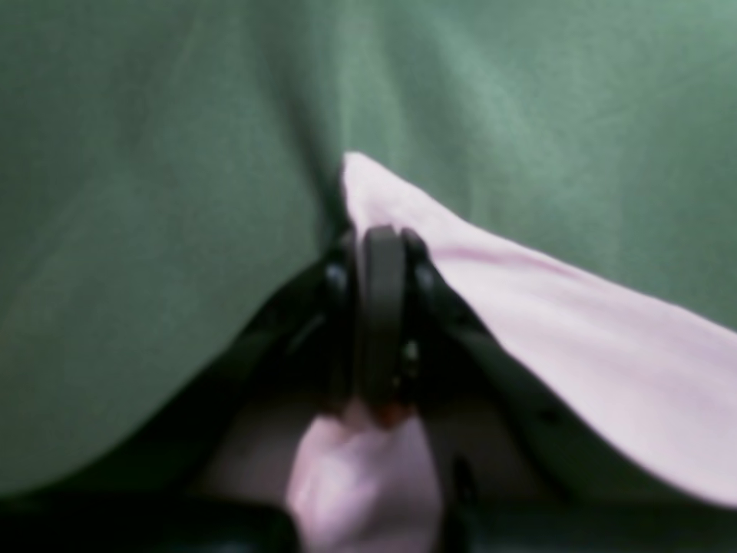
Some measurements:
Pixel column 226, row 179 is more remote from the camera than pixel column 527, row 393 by 6 cm.
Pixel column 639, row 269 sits 12 cm from the camera.
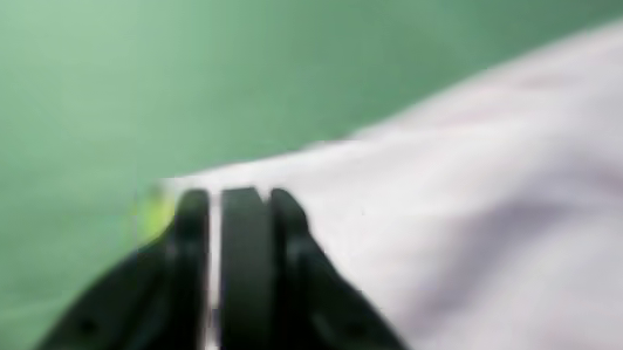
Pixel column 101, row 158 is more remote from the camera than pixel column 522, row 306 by 5 cm.
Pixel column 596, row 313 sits 20 cm from the camera.
